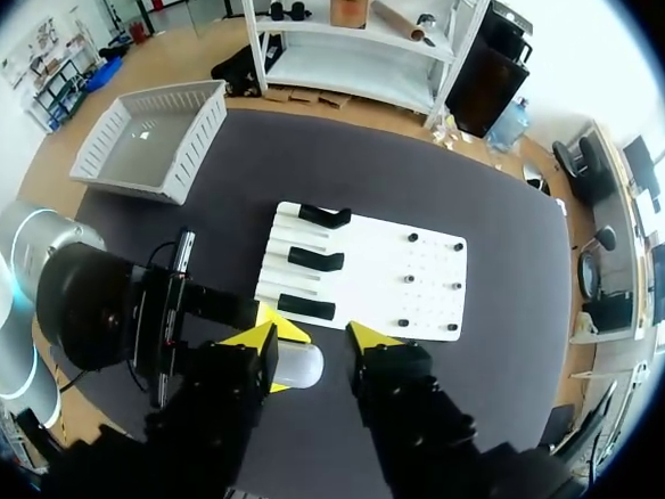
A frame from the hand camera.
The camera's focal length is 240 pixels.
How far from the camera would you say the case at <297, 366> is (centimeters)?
12 cm

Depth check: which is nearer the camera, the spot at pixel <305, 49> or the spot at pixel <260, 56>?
The spot at pixel <260, 56>

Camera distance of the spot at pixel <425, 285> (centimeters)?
32 cm

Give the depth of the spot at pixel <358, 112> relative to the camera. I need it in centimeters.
135 cm

